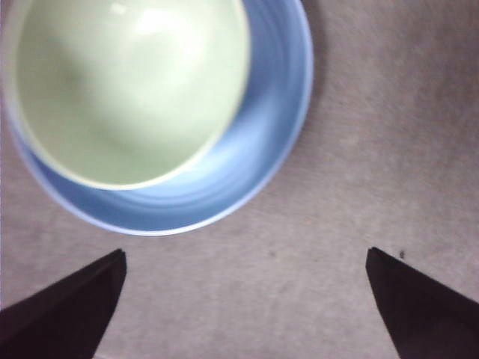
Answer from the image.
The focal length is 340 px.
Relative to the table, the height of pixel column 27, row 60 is 4.4 cm.
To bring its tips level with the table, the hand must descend 10.9 cm.
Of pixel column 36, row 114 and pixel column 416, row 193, pixel column 416, row 193 is lower.
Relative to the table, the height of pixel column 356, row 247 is 0.0 cm.
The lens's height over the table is 22.8 cm.
